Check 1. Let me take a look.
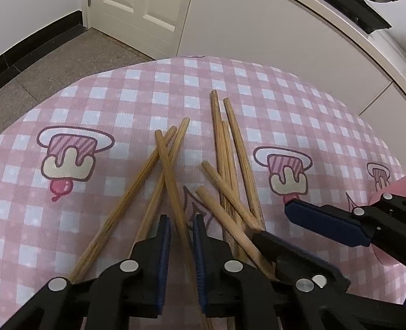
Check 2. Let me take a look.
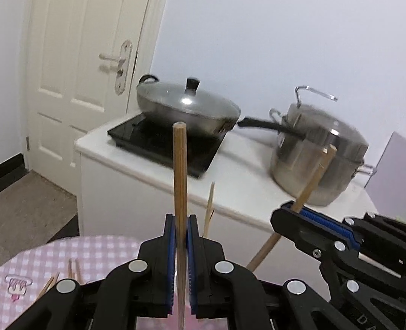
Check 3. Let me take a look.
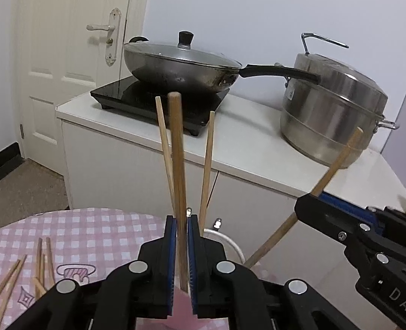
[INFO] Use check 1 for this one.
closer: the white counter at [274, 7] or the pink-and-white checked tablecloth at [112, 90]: The pink-and-white checked tablecloth.
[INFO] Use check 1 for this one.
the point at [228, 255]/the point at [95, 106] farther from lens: The point at [95, 106].
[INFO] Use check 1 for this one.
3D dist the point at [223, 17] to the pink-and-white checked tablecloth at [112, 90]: 30.2 cm.
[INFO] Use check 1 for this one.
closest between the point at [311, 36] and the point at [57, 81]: The point at [311, 36].
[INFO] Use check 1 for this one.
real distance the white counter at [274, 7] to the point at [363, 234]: 34.5 cm.
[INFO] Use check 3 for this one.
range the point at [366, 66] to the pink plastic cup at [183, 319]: 90.9 cm.
